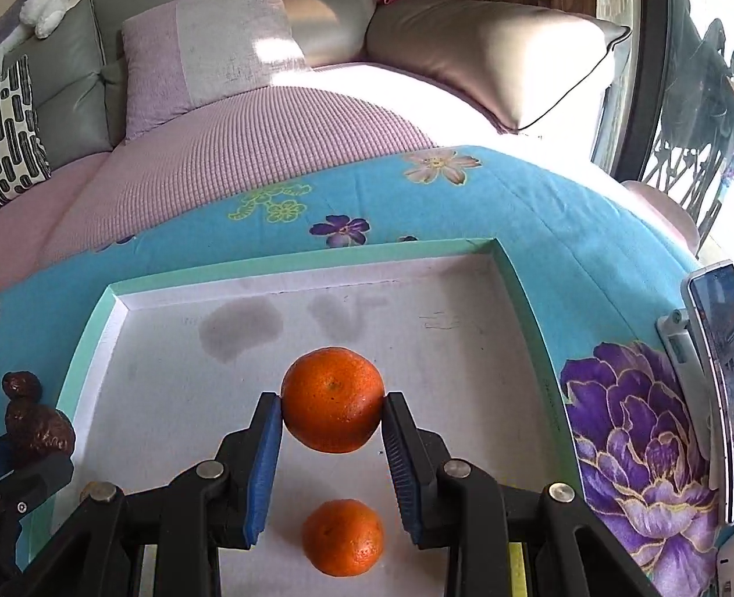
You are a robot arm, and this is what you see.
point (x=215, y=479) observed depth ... 2.7 inches
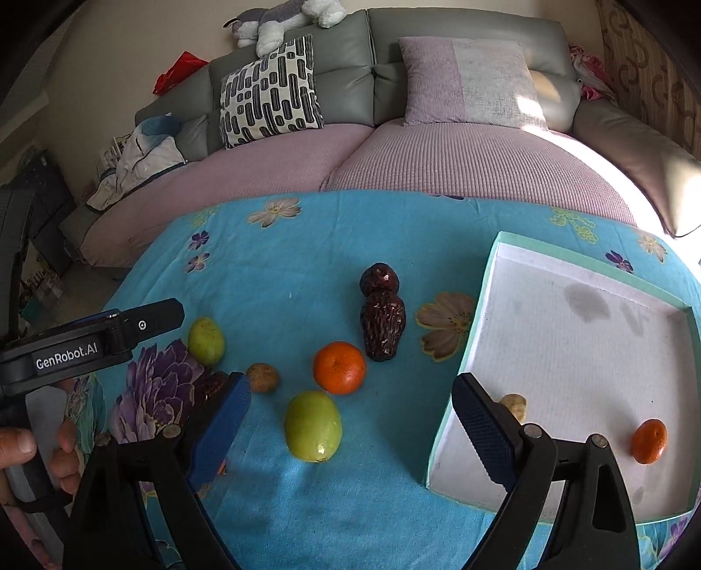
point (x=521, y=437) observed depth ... 2.6 inches
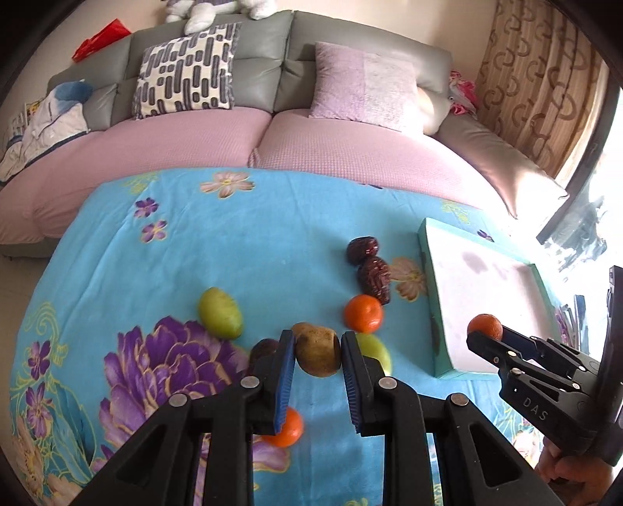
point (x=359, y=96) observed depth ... 23.6 inches
